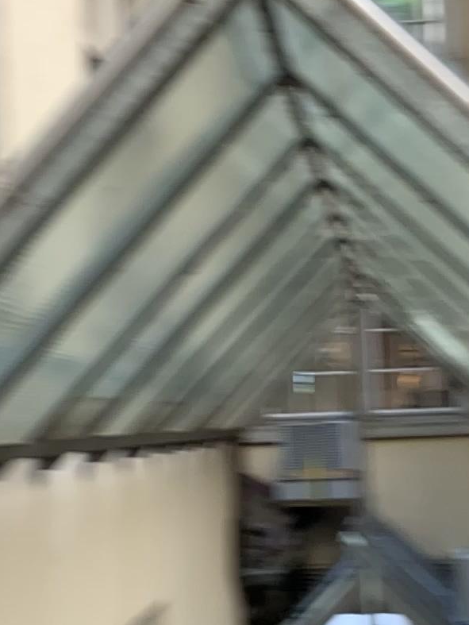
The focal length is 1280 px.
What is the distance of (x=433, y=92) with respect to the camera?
2049mm

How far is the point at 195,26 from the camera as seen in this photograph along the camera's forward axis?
84.6 inches

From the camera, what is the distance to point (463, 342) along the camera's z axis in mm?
3711

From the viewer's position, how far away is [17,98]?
406cm

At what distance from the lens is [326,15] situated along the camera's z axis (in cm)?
210

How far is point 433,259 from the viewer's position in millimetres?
3255
